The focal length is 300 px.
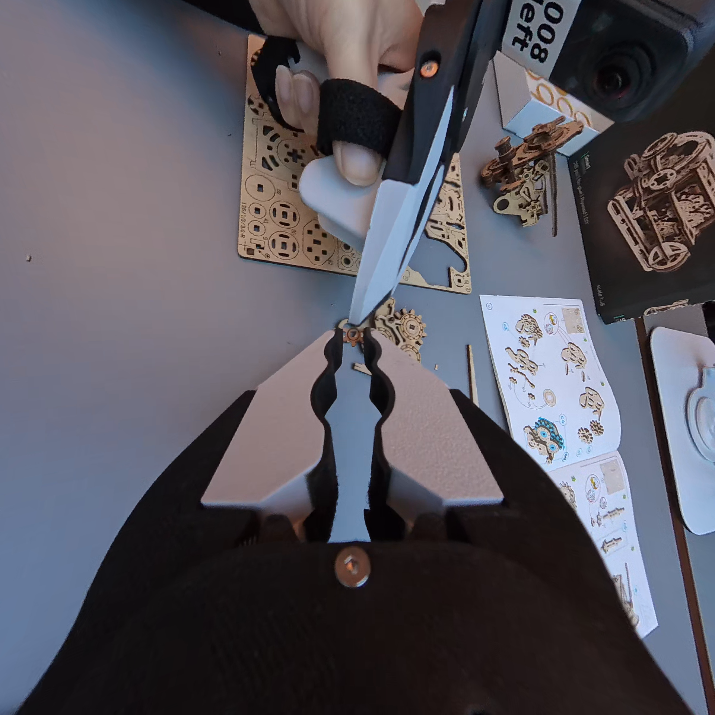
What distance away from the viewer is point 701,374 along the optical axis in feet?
1.23

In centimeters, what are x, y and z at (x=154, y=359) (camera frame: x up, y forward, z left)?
(-0.1, 15.5, 10.5)

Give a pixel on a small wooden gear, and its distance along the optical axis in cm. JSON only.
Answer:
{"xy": [353, 335], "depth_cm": 20.0}

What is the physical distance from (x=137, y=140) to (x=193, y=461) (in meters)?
0.20

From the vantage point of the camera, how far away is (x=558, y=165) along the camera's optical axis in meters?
0.34

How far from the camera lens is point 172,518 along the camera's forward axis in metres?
0.06

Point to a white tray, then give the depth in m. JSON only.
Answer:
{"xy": [673, 425], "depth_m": 0.330}

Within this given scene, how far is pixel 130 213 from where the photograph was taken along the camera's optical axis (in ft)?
0.53

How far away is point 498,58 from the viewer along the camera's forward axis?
0.31 m

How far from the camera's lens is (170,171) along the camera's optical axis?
174mm

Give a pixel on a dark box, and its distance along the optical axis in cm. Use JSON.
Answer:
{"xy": [650, 216], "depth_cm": 27.5}

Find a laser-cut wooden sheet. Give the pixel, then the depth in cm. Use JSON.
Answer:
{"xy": [270, 216], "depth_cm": 19.1}

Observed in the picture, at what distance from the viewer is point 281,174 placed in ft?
0.65

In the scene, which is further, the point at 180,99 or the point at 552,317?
the point at 552,317

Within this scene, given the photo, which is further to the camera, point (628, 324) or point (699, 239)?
point (628, 324)

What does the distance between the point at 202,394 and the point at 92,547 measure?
0.08 meters

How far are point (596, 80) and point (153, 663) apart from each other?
0.772 feet

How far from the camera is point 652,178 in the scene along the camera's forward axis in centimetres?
27.5

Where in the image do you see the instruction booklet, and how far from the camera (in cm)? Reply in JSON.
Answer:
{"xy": [549, 387], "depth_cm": 26.2}

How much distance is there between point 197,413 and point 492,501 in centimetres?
14.8

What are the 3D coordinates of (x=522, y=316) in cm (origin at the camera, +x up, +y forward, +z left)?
(3.7, 27.1, -14.9)

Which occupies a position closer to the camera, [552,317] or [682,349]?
[552,317]
